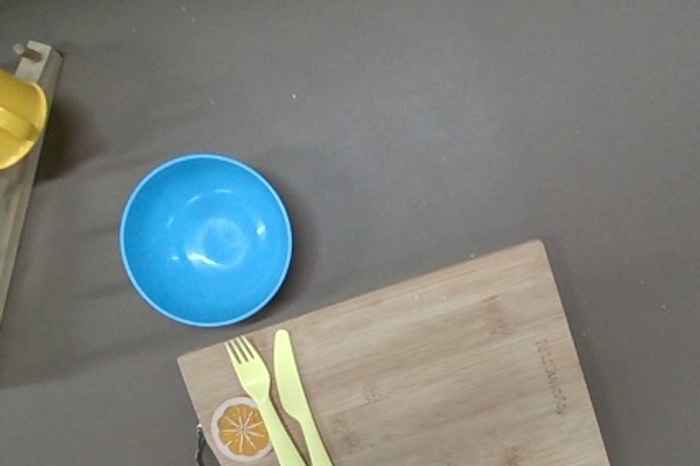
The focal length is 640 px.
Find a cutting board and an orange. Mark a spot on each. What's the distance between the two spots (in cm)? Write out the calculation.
Cutting board: at (445, 381), depth ≈ 54.6 cm
Orange: at (240, 434), depth ≈ 54.5 cm
Offset across the image ≈ 18.2 cm
Depth offset = 54.6 - 54.5 = 0.1 cm
Straight-line distance = sqrt(offset across the image^2 + depth offset^2) = sqrt(18.2^2 + 0.1^2) = 18.2 cm
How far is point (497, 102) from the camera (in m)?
0.54
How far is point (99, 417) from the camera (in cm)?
56.2
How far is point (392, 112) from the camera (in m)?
0.54
